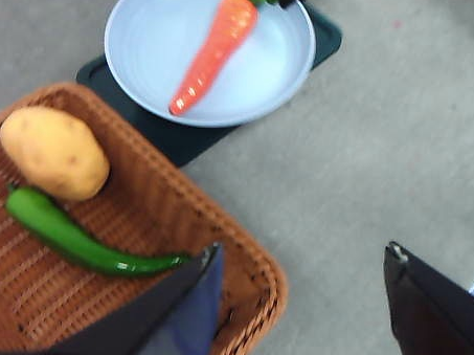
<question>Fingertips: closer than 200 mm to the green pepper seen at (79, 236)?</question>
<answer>no</answer>
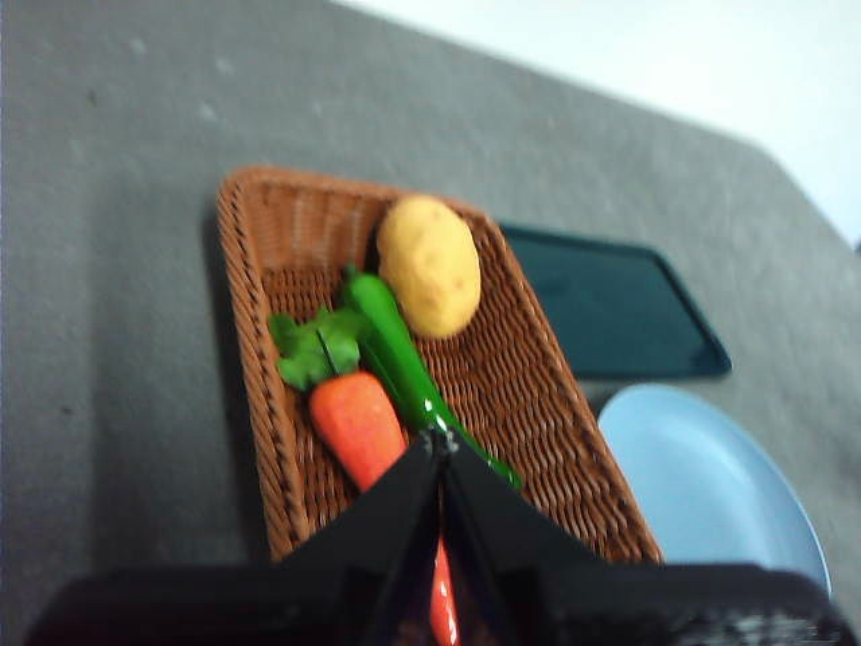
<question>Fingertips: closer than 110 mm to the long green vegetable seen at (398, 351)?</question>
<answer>no</answer>
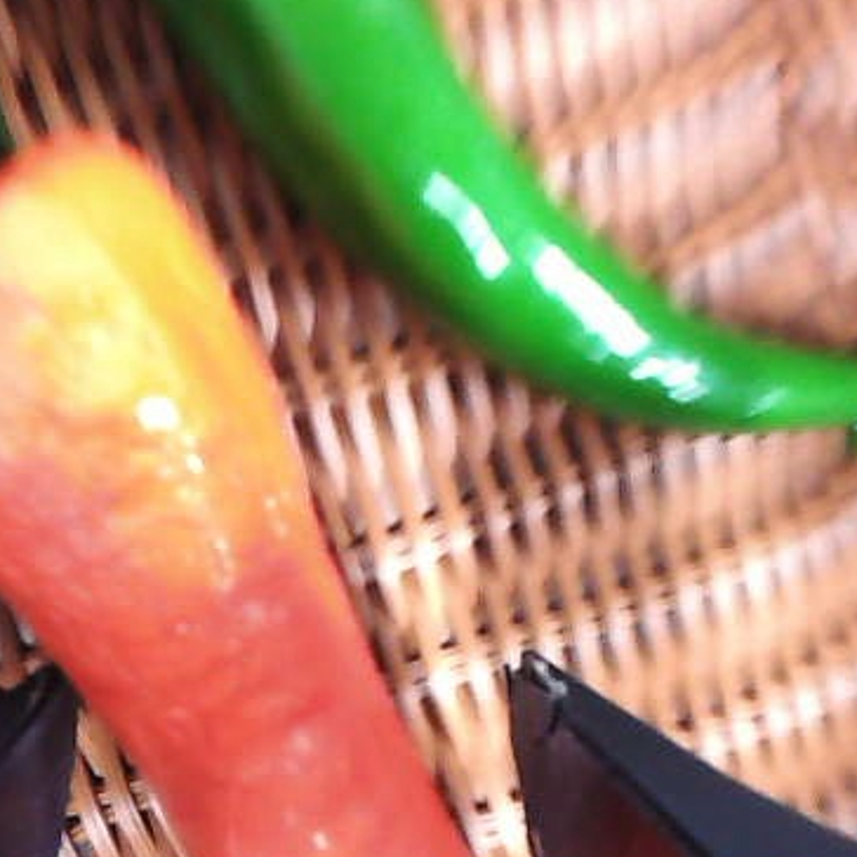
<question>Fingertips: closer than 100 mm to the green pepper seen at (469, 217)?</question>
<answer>yes</answer>
